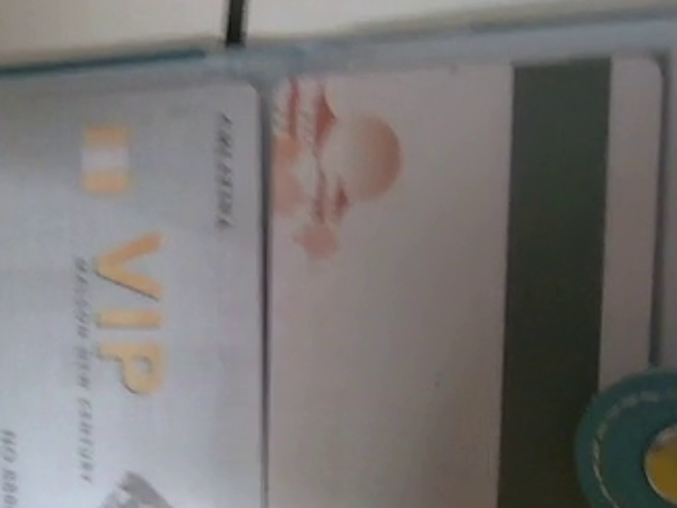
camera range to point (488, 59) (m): 0.13
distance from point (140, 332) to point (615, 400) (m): 0.08
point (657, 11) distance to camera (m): 0.12
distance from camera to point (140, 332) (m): 0.15
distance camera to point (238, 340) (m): 0.14
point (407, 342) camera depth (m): 0.13
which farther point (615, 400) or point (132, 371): point (132, 371)
